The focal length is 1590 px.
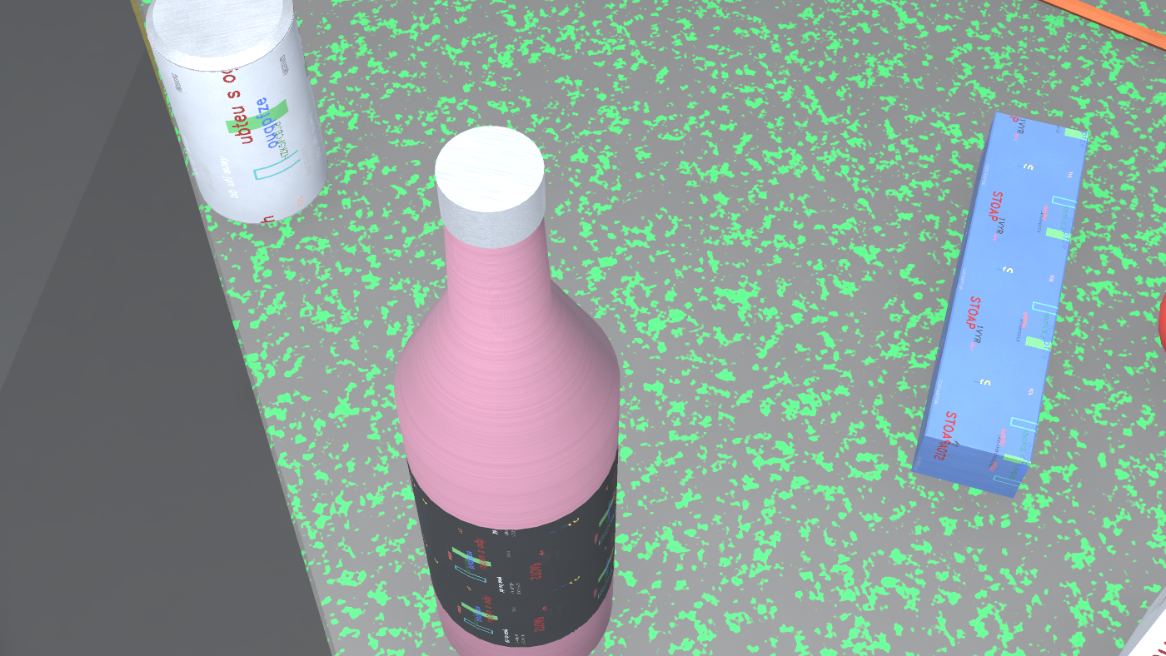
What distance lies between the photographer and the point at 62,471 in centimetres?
163.3

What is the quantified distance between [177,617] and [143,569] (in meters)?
0.065

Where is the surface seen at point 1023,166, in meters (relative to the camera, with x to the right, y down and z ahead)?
(0.214, -0.079, 0.771)

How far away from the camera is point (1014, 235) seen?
2.459 feet

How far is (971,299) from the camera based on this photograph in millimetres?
730

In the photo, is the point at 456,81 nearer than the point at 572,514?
No

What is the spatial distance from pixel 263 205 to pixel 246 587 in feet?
2.831

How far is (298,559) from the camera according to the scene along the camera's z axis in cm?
158.0

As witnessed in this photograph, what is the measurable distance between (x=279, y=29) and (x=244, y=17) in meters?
0.017

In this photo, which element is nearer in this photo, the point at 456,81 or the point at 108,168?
the point at 456,81

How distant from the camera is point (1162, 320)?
73.0 cm

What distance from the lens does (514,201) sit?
430mm

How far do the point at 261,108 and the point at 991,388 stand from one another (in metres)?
0.352

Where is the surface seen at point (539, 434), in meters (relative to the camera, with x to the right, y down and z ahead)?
(-0.014, 0.034, 0.504)

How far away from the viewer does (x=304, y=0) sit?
34.64 inches

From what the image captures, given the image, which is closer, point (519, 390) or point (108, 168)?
point (519, 390)

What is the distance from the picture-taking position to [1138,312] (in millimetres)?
769

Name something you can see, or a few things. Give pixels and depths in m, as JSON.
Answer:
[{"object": "bottle", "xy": [510, 419], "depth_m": 0.499}]
